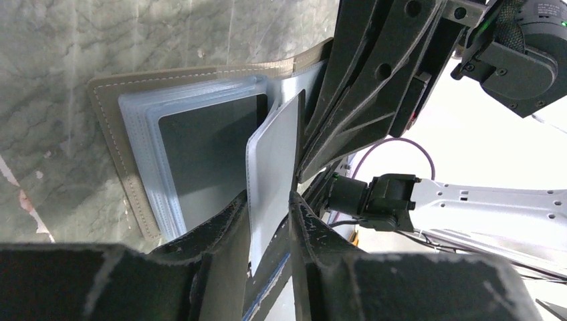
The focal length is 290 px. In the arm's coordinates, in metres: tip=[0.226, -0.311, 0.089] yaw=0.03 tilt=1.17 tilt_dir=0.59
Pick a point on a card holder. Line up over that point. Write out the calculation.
Card holder: pixel (110, 120)
Going straight down, the gripper lands at: (270, 196)
Gap right in the image ~ -0.028 m
Gap up in the image ~ 0.037 m
Image right, in the arm's axes = (cos(yaw), sin(yaw)) = (cos(0.03), sin(0.03)) = (1.000, 0.030)
Image up, in the arm's axes = (-sin(yaw), cos(yaw)) = (-0.030, 1.000)
Move = gap right * image right + gap up * image up = -0.028 * (1.000, 0.030) + 0.037 * (-0.030, 1.000) = (-0.029, 0.036) m
New position = tip + move = (0.226, -0.311) + (-0.029, 0.036) = (0.197, -0.275) m
Length of the move = sqrt((-0.029)**2 + 0.036**2) = 0.046 m
Lined up already (within 0.02 m)? 0.046 >= 0.02, so no
